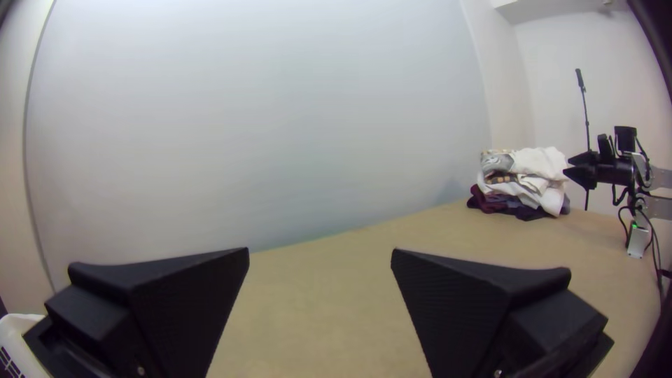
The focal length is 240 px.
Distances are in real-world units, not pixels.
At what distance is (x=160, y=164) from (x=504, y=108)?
156.6 centimetres

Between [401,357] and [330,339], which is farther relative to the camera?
[330,339]

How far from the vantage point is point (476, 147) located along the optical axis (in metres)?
0.927

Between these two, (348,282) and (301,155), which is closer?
(348,282)

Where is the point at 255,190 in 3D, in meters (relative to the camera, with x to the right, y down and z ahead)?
(-0.154, -0.007, 0.569)

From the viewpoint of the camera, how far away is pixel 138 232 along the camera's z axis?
0.459 metres

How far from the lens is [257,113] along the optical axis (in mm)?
546

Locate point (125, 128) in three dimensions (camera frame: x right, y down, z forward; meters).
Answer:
(-0.454, -0.153, 0.418)

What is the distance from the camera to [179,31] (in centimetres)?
42.8

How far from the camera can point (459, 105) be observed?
0.845 m

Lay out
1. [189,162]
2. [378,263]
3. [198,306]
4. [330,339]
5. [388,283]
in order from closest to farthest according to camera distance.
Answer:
[198,306] → [330,339] → [388,283] → [378,263] → [189,162]

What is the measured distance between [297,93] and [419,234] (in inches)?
17.95

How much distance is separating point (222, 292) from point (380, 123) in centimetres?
69.3

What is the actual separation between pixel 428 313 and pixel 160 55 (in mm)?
667

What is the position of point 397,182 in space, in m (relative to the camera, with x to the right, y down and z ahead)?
(0.249, -0.036, 0.741)

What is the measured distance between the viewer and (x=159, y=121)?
45.3cm

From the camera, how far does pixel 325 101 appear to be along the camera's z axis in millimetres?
613

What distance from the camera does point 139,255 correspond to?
462 millimetres

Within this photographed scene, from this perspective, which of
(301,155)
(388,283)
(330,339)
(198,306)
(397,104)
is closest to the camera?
(198,306)

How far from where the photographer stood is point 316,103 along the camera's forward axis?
603 millimetres

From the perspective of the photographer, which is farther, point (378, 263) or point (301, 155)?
point (301, 155)

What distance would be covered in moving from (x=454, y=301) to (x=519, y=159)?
2.442 feet

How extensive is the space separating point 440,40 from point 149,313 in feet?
3.698
